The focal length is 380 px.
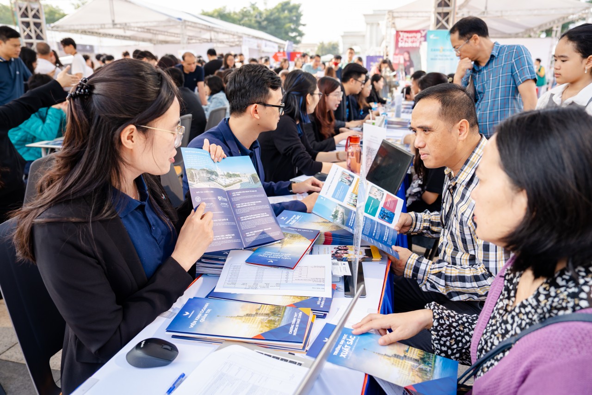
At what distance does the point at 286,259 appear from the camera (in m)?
1.34

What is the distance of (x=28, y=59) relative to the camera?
533 centimetres

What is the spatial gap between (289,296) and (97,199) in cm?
62

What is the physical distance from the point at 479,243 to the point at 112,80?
130 cm

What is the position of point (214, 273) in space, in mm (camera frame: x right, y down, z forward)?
(-288, 271, 1355)

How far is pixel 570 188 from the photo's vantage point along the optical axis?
0.64m

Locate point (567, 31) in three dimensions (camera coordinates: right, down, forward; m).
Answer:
(1.98, -1.21, 2.78)

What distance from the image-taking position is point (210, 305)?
112 cm

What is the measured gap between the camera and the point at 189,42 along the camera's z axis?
24.3m

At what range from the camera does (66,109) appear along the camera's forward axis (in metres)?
1.06

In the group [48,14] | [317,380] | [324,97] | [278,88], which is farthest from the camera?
[48,14]

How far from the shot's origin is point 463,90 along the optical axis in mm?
1734

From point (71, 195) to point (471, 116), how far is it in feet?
5.15

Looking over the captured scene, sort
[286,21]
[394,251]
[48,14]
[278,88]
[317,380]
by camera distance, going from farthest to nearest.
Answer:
[286,21]
[48,14]
[278,88]
[394,251]
[317,380]

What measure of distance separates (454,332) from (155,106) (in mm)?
1104

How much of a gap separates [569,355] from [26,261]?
4.49ft

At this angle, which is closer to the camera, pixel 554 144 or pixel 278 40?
pixel 554 144

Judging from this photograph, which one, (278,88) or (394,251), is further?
(278,88)

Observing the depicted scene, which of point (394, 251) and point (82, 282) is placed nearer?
point (82, 282)

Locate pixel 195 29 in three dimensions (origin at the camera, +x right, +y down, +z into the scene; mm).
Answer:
(-5050, -8444, 19234)

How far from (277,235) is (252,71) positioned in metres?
1.05

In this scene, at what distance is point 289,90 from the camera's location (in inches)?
127

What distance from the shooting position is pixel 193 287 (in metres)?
1.28
